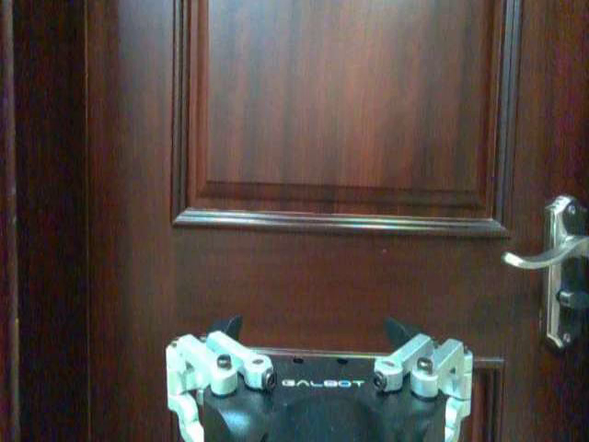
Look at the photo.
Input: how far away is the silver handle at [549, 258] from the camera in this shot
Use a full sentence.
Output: Looking through the camera, the silver handle at [549, 258] is about 355 millimeters away.
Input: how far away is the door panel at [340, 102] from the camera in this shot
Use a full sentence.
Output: Looking through the camera, the door panel at [340, 102] is about 406 millimeters away.
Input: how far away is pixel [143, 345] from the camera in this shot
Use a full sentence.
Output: Looking through the camera, pixel [143, 345] is about 421 millimeters away.
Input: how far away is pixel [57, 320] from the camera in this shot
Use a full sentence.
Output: Looking through the camera, pixel [57, 320] is about 364 millimeters away.
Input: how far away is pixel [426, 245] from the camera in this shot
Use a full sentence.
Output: Looking through the camera, pixel [426, 245] is about 408 millimeters away.
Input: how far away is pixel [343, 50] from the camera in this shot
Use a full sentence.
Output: Looking through the camera, pixel [343, 50] is about 404 millimeters away.
